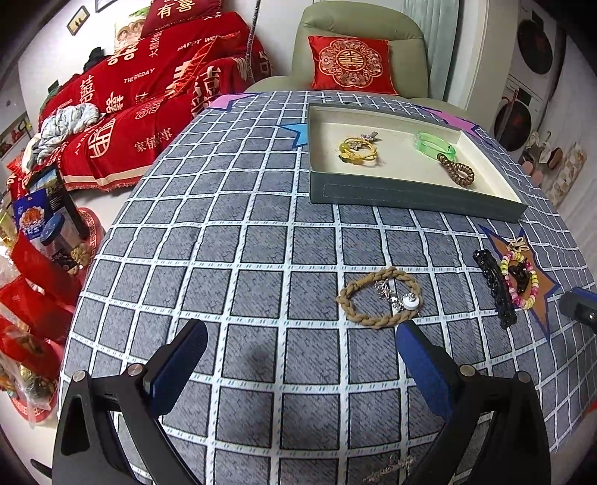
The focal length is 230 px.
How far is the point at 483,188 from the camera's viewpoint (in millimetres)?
246

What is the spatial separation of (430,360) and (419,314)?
0.083 metres

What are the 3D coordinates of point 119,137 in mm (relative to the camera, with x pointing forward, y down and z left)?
(804, -617, 949)

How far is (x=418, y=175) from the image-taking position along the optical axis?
0.244 m

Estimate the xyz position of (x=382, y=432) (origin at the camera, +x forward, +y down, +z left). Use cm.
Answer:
(10.2, 10.7, -4.9)

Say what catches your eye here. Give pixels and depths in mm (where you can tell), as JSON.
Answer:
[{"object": "black lace clip", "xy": [496, 289]}, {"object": "brown coil tie", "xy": [457, 170]}, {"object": "pink-and-yellow bead bracelet", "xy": [521, 280]}, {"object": "checked grey cloth", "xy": [261, 261], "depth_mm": 173}, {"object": "grey tray", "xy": [410, 194], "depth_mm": 195}, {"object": "red-draped sofa", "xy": [131, 112], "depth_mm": 800}]

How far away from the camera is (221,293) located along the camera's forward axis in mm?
157

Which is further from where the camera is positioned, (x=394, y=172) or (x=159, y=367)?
(x=394, y=172)

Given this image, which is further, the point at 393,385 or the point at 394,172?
the point at 394,172

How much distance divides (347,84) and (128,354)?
116.1cm

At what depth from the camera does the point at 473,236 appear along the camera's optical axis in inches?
7.55

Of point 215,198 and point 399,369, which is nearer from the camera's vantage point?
point 399,369

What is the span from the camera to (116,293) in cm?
15.1

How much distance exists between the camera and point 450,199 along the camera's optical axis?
19.4cm

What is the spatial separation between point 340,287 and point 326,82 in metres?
1.073

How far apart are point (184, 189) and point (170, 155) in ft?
0.351

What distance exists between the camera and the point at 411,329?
0.313 ft

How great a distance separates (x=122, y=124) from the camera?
2.567 ft
